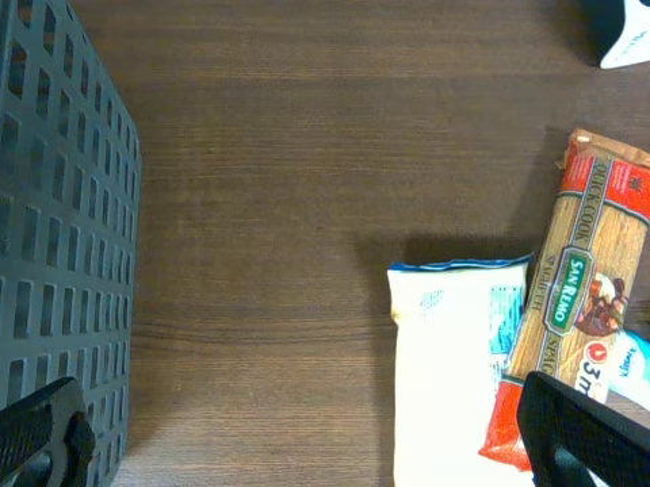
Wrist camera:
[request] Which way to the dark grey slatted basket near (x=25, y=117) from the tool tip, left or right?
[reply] Left.
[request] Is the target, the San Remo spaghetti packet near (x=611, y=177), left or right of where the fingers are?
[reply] Right.
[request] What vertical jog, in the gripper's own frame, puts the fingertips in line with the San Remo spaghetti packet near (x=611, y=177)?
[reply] 49 mm down.
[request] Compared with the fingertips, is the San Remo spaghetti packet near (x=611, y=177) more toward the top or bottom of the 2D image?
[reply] Top.
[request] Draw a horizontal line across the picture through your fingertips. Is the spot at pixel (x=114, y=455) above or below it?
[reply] Below.
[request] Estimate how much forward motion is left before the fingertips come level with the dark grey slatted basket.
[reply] 129 mm.
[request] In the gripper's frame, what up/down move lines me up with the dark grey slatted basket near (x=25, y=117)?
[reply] 38 mm up.
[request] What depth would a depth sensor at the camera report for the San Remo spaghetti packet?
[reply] 400 mm.
